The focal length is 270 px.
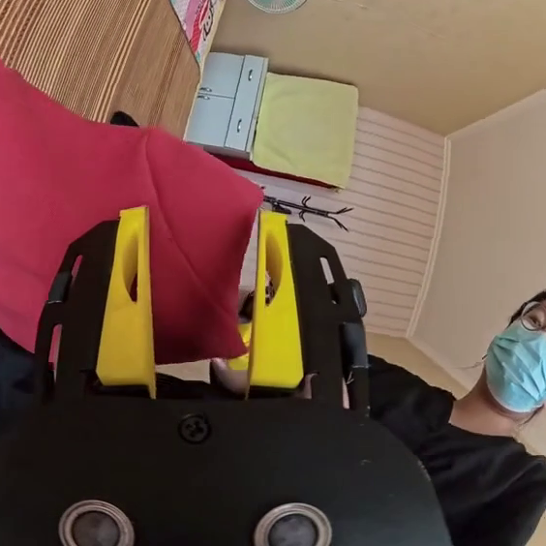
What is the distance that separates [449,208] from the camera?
103.48 inches

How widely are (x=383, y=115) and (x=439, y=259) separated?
1.60 m

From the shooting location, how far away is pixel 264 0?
2.861 feet

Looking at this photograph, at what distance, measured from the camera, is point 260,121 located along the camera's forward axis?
6.620 feet

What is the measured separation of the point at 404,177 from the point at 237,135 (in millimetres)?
1816

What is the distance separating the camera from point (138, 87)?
1.914 ft

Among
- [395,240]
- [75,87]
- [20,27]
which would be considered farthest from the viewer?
[395,240]

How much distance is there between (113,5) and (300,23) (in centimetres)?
160.0

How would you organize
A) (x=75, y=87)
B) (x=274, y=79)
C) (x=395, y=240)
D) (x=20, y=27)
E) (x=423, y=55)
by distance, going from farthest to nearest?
(x=395, y=240)
(x=274, y=79)
(x=423, y=55)
(x=75, y=87)
(x=20, y=27)

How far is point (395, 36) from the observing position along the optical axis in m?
1.31

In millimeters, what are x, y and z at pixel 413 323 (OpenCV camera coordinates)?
(1565, 601, 2898)

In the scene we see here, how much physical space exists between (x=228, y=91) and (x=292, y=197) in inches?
42.19

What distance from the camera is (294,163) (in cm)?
213.2

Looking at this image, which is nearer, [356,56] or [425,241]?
[356,56]

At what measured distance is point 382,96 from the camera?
2145 mm

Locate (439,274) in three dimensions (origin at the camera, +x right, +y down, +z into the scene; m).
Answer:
(1.767, 0.087, 2.680)

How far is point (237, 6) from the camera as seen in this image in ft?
4.00

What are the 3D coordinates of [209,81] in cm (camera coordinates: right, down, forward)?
(-44.4, -149.5, 175.4)

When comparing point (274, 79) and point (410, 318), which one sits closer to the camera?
point (274, 79)

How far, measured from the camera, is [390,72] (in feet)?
5.72

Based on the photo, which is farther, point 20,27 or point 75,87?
point 75,87

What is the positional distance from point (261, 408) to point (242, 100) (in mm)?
2239

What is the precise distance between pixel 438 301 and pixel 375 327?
2.324 ft
